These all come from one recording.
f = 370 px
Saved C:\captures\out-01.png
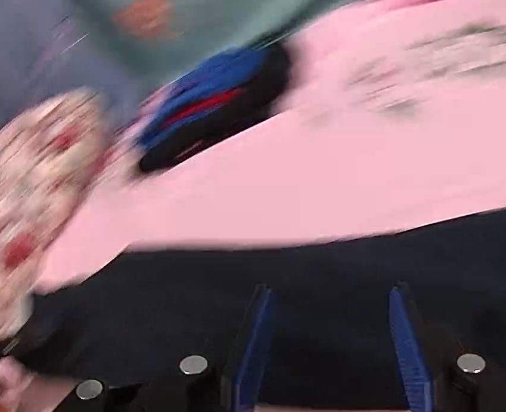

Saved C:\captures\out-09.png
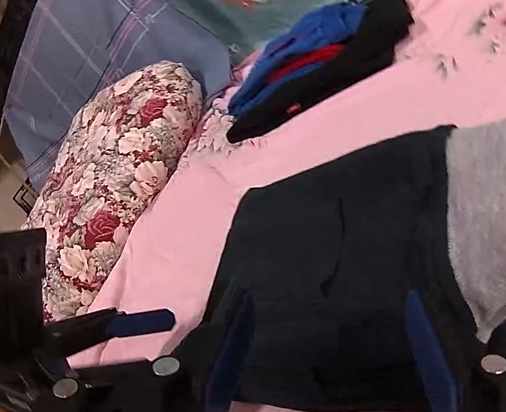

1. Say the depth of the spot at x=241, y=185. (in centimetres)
48.2 cm
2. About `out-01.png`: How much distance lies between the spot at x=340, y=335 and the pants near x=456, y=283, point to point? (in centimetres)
7.8 cm
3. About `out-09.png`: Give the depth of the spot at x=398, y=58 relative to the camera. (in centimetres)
40.8 cm
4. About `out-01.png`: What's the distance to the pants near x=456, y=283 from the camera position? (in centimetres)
18.9 cm
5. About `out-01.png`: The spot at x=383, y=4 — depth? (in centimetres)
56.9 cm
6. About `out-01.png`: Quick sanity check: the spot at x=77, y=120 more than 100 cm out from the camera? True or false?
false
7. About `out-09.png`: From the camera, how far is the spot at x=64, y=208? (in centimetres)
71.9 cm
